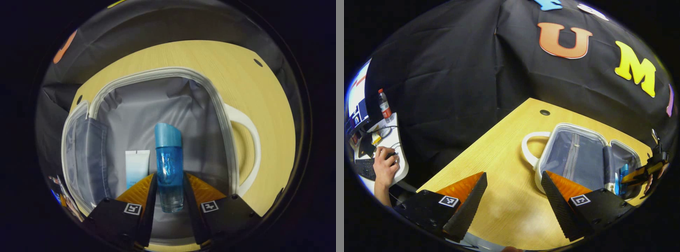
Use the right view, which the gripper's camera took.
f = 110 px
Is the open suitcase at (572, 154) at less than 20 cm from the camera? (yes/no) no
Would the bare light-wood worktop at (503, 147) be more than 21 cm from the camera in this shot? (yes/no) yes
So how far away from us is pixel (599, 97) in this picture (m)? 0.434
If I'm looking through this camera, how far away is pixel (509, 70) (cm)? 59.6
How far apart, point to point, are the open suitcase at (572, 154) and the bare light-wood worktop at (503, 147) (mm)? 189
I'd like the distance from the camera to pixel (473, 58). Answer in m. 0.472
